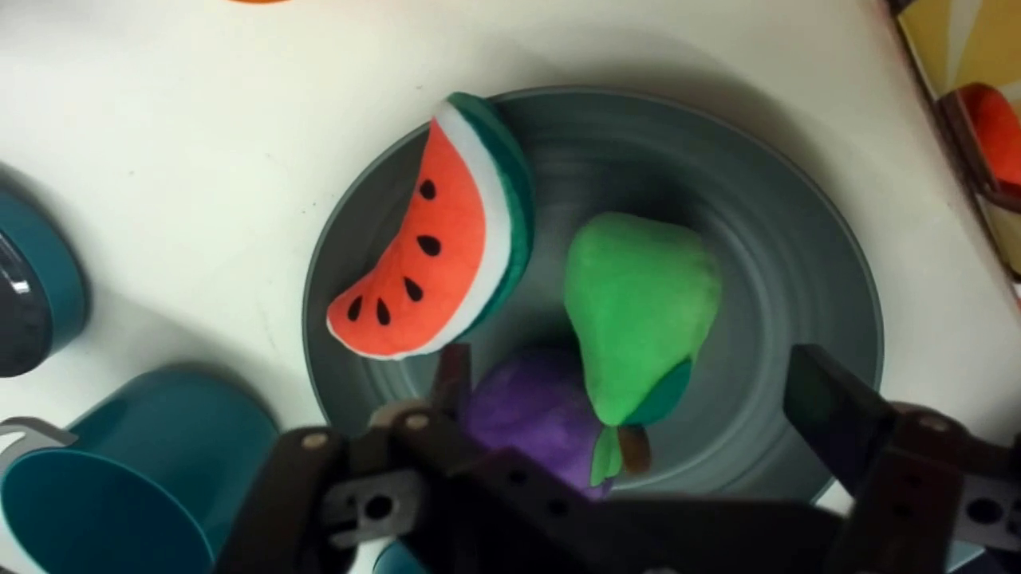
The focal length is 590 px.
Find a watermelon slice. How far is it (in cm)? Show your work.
Pixel: (444, 276)
Endpoints: (404, 217), (518, 280)
Apparent size = √((518 - 404)² + (280 - 217)²) = 130 px
True size ≈ 4.9 cm
Depth = focal length · true size / apparent size = 590 · 4.9 / 130 = 22.2 cm
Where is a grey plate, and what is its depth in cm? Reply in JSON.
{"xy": [632, 154], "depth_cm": 23.0}
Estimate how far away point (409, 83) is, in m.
0.246
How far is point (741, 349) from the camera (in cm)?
26.6
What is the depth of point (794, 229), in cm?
22.7
